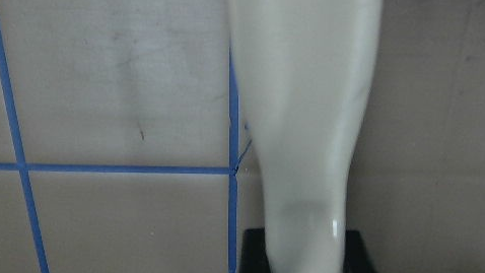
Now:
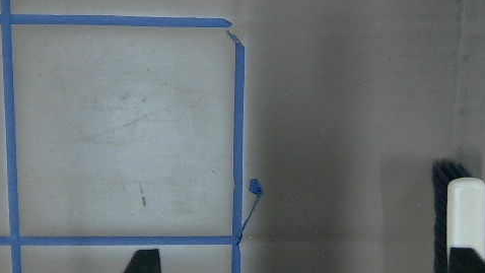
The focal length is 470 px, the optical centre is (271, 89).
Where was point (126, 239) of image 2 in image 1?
[127, 167]
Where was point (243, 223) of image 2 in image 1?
[239, 157]
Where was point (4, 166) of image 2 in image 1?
[3, 102]
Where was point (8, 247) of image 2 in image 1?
[17, 172]
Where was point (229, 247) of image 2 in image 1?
[226, 176]
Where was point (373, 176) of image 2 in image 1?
[370, 118]
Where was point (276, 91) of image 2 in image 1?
hidden
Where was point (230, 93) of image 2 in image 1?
[225, 35]
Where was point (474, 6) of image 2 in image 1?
out of view
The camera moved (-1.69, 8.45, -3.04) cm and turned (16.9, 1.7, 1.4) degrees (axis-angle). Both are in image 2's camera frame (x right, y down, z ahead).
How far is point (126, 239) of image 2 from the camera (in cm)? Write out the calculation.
Same point in image 1: (127, 167)
Lens distortion: small
With the camera's turn undone = (127, 167) rotated by (-16.9, -1.7, -1.4) degrees = (100, 328)
Shift in y = 328 - 239 = 89 px
Pixels from centre = 328 - 89 = 239 px
Depth = (focal length * move down - pixels from centre * move ahead) / shift = (470 * 8.45 - 239 * (-3.04)) / 89 = (3971.5 - (-726.56)) / 89 = 4698.06 / 89 = 52.8 cm
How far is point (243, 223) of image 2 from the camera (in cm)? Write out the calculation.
Same point in image 1: (239, 157)
Lens distortion: small
With the camera's turn undone = (239, 157) rotated by (-16.9, -1.7, -1.4) degrees = (225, 311)
Shift in y = 311 - 223 = 88 px
Pixels from centre = 311 - 89 = 222 px
Depth = (focal length * move down - pixels from centre * move ahead) / shift = (470 * 8.45 - 222 * (-3.04)) / 88 = (3971.5 - (-674.88)) / 88 = 4646.38 / 88 = 52.8 cm
